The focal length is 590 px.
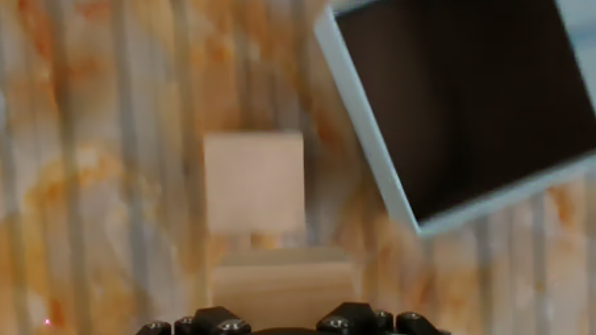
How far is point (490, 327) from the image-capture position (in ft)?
1.39

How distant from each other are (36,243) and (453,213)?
27.1cm

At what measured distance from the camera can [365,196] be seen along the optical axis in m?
0.41

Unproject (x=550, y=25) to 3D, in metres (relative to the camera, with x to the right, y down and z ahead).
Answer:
(0.148, -0.084, 0.353)

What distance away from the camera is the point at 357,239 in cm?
41.3

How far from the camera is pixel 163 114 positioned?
1.298 ft

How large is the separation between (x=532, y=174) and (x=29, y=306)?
33.4cm

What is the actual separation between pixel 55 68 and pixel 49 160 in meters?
0.06

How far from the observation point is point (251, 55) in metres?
0.40

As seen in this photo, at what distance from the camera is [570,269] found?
42.6 cm

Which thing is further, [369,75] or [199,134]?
[199,134]

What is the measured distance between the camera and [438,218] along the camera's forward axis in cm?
35.0

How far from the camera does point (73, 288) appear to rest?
400mm

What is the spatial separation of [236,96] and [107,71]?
8.6cm

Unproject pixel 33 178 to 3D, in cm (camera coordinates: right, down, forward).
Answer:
(-17.5, 0.7, 39.2)

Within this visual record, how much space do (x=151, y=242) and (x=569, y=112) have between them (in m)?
0.28

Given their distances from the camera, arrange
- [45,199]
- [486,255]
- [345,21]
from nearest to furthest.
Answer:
1. [345,21]
2. [45,199]
3. [486,255]

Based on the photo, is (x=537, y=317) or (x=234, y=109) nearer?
(x=234, y=109)

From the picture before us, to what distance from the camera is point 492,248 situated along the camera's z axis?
1.380 feet

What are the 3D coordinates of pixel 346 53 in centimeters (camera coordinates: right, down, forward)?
(2.8, -6.5, 33.6)

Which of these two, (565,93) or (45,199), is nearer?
(565,93)

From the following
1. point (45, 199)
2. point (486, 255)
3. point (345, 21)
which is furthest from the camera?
point (486, 255)

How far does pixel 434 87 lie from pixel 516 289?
0.17 m
